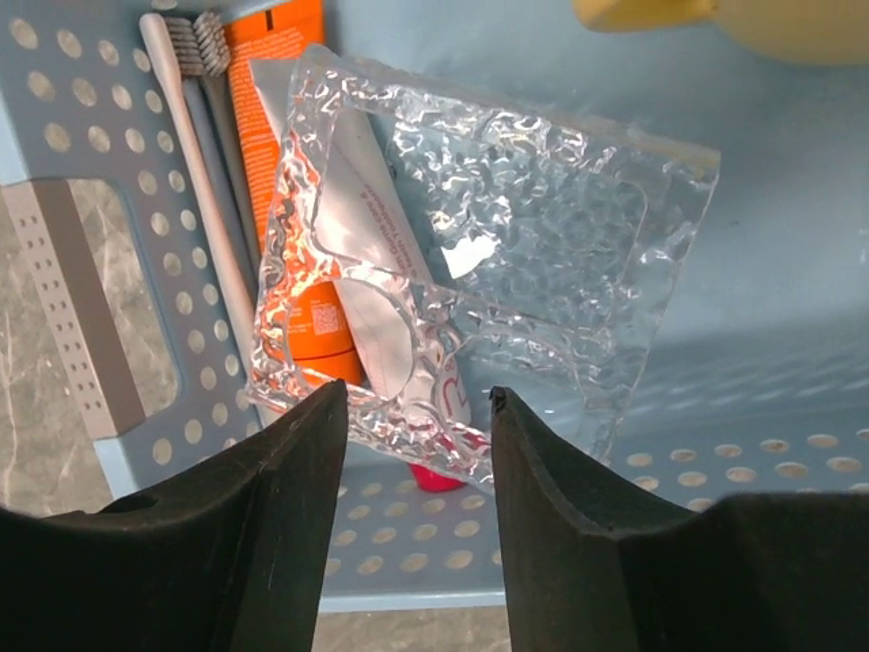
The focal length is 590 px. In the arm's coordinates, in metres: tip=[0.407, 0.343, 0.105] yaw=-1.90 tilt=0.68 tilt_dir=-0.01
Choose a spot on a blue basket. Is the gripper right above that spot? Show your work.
Blue basket: pixel (818, 387)
Spot straight below the gripper: (480, 321)
Offset right in the image ≈ 0.123 m
Offset up in the image ≈ -0.019 m
Image right, in the arm's axes = (cos(yaw), sin(yaw)) = (cos(-1.90), sin(-1.90)) = (-0.323, -0.946)
Image up, in the arm's axes = (-sin(yaw), cos(yaw)) = (0.946, -0.323)
Move = offset right × image right + offset up × image up = 0.123 × (-0.323, -0.946) + (-0.019) × (0.946, -0.323) = (-0.058, -0.110) m
New position = tip + move = (0.407, 0.343) + (-0.058, -0.110) = (0.349, 0.233) m
Distance to move = √((-0.058)² + (-0.110)²) = 0.124 m
Lined up (within 0.02 m)? 0.124 ≥ 0.02, so no
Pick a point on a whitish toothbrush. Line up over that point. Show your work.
Whitish toothbrush: pixel (154, 30)
Spot straight below the gripper: (480, 321)
Offset right in the image ≈ -0.111 m
Offset up in the image ≈ 0.105 m
Image right, in the arm's axes = (cos(yaw), sin(yaw)) = (cos(-1.90), sin(-1.90)) = (-0.323, -0.946)
Image up, in the arm's axes = (-sin(yaw), cos(yaw)) = (0.946, -0.323)
Move = offset right × image right + offset up × image up = -0.111 × (-0.323, -0.946) + 0.105 × (0.946, -0.323) = (0.135, 0.071) m
New position = tip + move = (0.407, 0.343) + (0.135, 0.071) = (0.542, 0.414) m
Distance to move = √(0.135² + 0.071²) = 0.153 m
Lined up already (within 0.02 m)? 0.153 ≥ 0.02, so no
